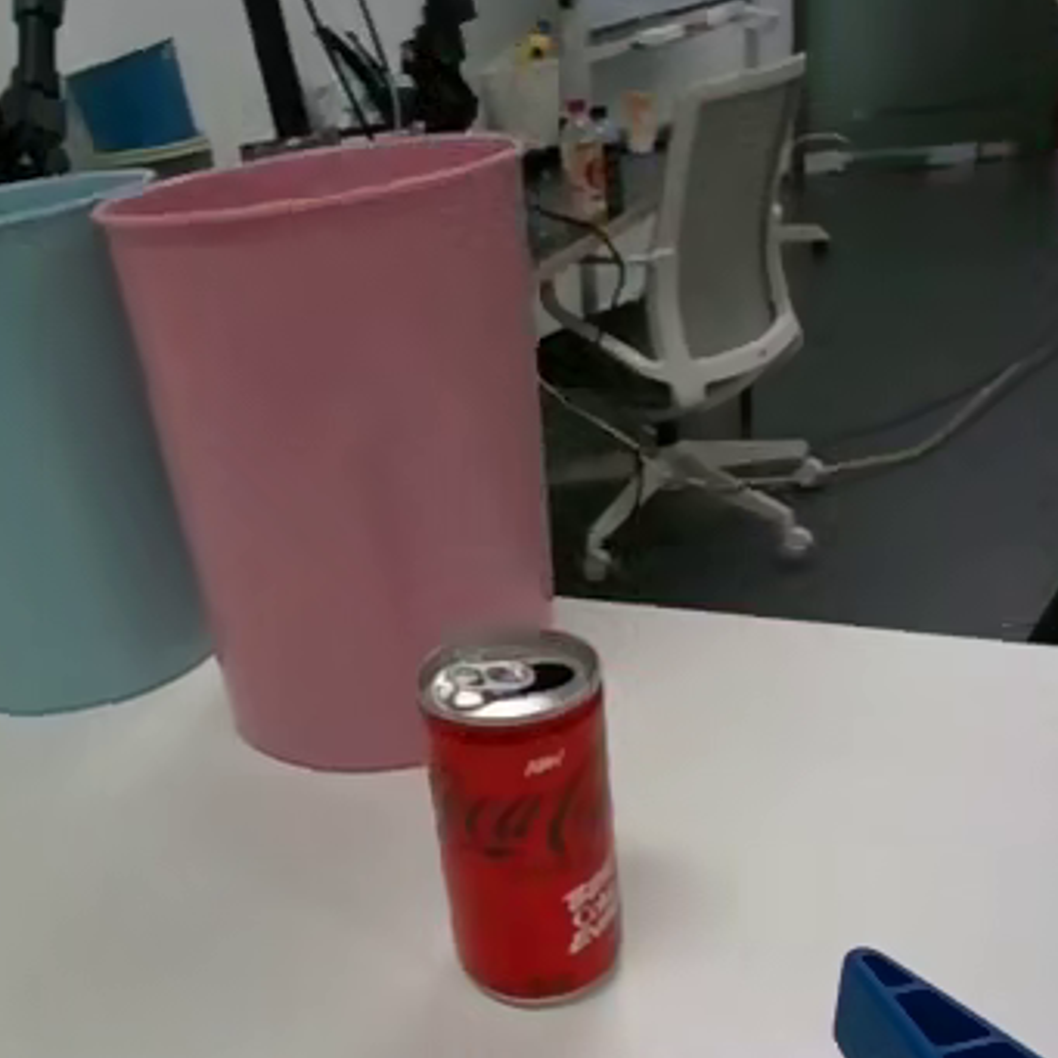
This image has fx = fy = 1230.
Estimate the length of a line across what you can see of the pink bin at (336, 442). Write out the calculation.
True size ≈ 14.4 cm
Edges: (175, 501), (538, 417)
Size in pixels = √((538 - 175)² + (501 - 417)²) = 373 px
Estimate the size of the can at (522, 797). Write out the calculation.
True size ≈ 11.1 cm
Edges: (505, 638), (546, 1005)
Size in pixels = √((546 - 505)² + (1005 - 638)²) = 369 px
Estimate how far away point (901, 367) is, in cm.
348.7
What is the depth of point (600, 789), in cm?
34.1
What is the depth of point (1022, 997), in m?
0.341
